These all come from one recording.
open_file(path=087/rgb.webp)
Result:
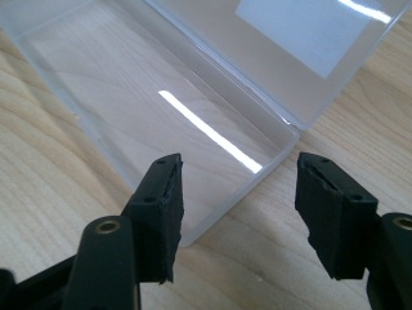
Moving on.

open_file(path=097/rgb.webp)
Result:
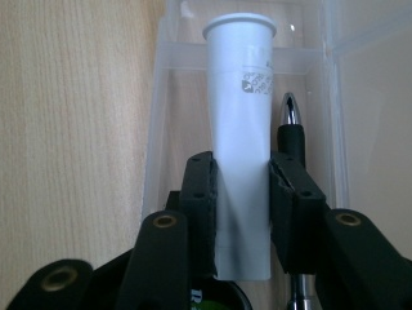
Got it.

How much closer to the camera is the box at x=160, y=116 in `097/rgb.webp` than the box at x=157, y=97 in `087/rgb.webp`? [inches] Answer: 1.1 inches
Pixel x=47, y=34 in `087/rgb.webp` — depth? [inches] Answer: Approx. 7.2 inches
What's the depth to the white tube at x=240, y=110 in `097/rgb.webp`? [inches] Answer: Approx. 3.7 inches
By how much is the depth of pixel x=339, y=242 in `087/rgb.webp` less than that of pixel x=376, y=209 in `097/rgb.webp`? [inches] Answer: 2.0 inches
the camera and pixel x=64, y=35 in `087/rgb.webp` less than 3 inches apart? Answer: No
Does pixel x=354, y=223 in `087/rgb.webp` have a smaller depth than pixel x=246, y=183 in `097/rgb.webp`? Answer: Yes
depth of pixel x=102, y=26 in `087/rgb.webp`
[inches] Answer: Approx. 7.3 inches
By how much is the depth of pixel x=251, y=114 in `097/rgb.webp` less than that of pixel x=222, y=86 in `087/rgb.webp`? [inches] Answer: 2.7 inches
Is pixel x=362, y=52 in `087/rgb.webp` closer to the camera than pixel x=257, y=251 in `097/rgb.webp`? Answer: No
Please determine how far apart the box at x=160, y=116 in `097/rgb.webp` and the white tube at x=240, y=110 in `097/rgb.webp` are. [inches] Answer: Approx. 2.0 inches
